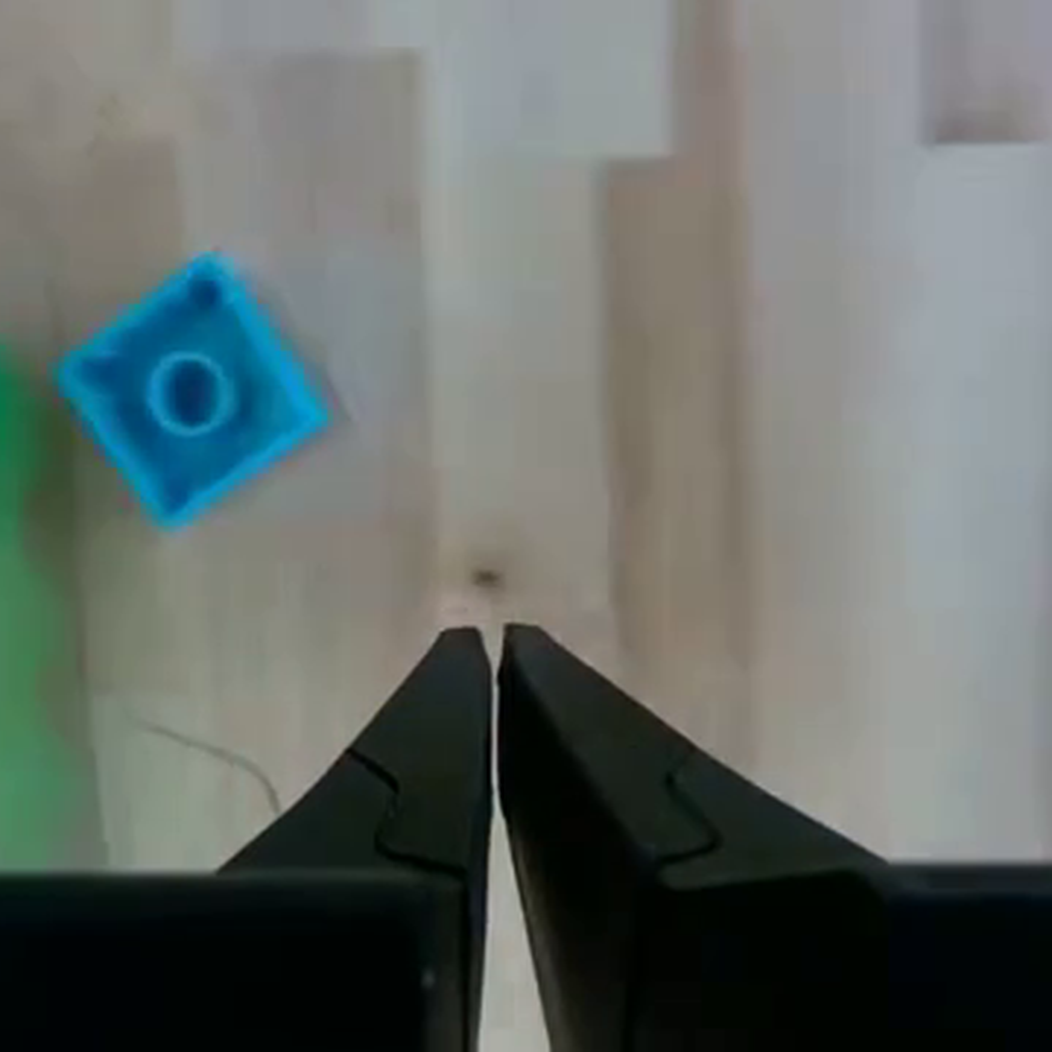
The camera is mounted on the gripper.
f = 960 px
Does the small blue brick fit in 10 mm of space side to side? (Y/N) N
